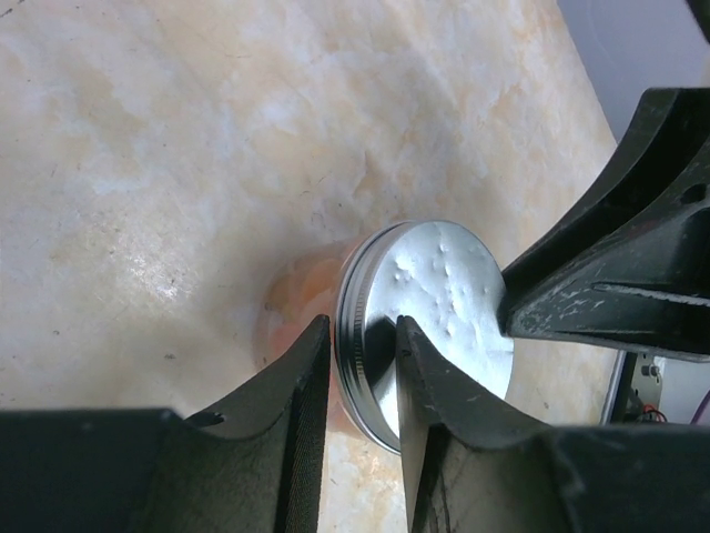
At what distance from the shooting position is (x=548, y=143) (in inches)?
14.65

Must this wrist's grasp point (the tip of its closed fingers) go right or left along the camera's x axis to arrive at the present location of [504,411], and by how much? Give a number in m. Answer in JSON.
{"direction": "right", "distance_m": 0.022}

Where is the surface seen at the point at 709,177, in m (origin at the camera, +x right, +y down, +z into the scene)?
(0.125, -0.031, 0.164)

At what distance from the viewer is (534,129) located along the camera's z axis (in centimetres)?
35.9

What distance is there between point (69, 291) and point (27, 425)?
0.135 metres

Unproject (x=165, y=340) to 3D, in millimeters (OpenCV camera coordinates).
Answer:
(-67, 26, 169)

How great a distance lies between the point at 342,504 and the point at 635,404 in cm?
33.0

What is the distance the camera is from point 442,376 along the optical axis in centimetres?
9.6

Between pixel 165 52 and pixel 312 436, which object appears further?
pixel 165 52

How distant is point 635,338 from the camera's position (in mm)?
188

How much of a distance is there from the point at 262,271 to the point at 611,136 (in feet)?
1.372

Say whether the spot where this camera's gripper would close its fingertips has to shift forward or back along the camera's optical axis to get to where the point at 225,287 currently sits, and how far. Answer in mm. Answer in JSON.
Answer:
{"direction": "forward", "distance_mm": 37}

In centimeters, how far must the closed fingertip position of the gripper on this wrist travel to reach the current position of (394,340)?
1.1

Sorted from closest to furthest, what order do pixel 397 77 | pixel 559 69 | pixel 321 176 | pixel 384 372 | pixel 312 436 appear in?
pixel 312 436 → pixel 384 372 → pixel 321 176 → pixel 397 77 → pixel 559 69

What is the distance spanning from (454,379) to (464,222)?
0.208 m

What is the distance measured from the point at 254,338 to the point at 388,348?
67 mm

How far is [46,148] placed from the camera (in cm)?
15.0

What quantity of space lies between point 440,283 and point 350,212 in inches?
3.09

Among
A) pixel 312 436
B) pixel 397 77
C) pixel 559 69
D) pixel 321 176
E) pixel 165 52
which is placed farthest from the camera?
pixel 559 69

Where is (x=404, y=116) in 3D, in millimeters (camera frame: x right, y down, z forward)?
(27, -82, 262)

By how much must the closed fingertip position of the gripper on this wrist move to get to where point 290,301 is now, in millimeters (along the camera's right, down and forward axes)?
(-29, -5, 49)

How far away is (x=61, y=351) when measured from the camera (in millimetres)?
148

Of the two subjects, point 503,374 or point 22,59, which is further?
point 503,374

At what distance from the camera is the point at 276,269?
0.202m

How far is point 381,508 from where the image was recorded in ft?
0.753

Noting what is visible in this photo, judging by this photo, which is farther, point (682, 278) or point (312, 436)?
point (682, 278)

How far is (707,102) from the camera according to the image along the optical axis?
0.613 ft
